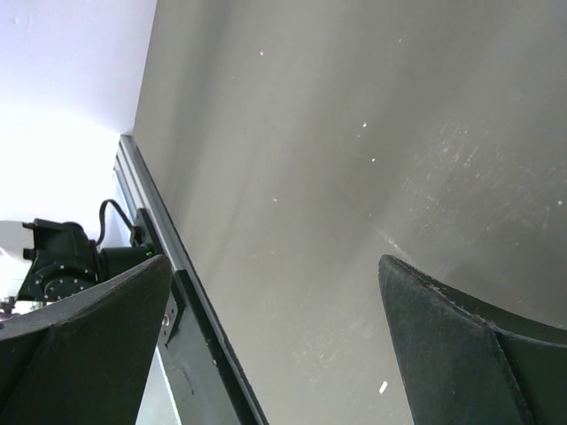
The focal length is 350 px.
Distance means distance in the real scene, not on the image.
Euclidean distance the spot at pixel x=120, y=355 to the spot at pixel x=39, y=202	0.691 m
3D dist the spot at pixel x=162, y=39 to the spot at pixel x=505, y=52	0.450 m
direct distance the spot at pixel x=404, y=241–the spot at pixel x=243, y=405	0.216 m
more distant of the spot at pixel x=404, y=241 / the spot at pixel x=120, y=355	The spot at pixel x=404, y=241
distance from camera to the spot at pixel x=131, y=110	0.631 m
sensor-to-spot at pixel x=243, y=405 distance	0.297 m
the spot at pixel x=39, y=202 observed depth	0.650 m
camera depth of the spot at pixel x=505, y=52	0.139 m
